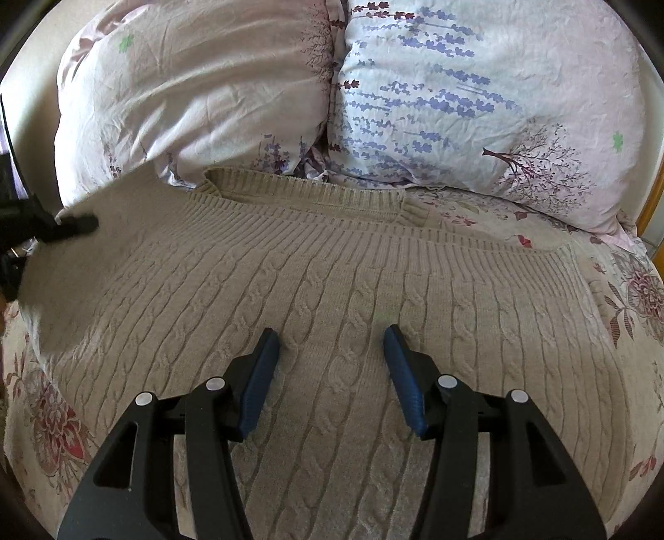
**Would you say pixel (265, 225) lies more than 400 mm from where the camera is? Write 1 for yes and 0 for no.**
0

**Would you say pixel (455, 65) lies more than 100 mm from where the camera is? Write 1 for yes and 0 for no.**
1

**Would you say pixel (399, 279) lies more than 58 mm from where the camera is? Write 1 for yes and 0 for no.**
1

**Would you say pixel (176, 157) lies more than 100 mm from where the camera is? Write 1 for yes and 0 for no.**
1

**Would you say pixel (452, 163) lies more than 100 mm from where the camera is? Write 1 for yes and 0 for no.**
1

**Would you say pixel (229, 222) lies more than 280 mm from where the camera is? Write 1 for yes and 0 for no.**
0

